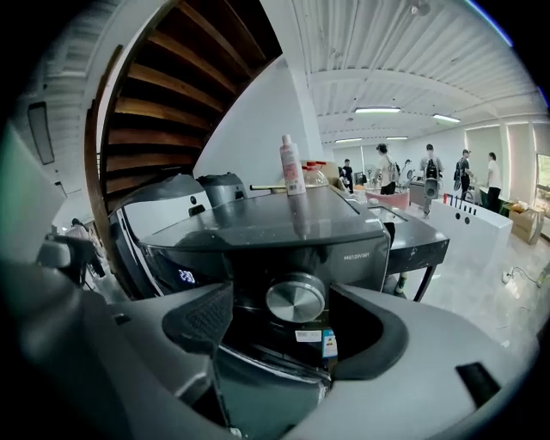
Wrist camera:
Operator: Pixel (168,176) is how far from the camera?
Robot: Along the camera's viewing axis, pixel (168,176) is 0.58 m out.
Operator: Camera distance of pixel (216,221)?
Robot: Pixel (216,221) appears at a camera distance of 0.30 m.
Operator: Which one is less deep in the scene, pixel (242,180) or pixel (308,176)?
Robot: Of pixel (242,180) and pixel (308,176), the one in front from the camera's view is pixel (308,176).
